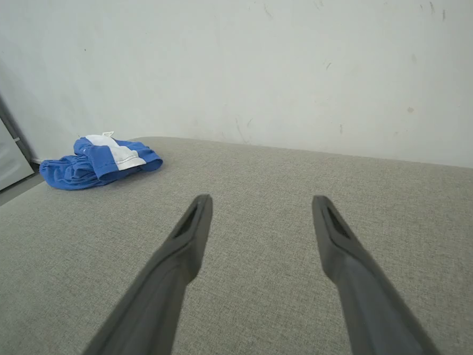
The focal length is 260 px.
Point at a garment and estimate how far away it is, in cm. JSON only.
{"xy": [109, 158], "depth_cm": 40.4}
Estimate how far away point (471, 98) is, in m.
0.42
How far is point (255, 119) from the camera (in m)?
0.65
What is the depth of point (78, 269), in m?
0.27
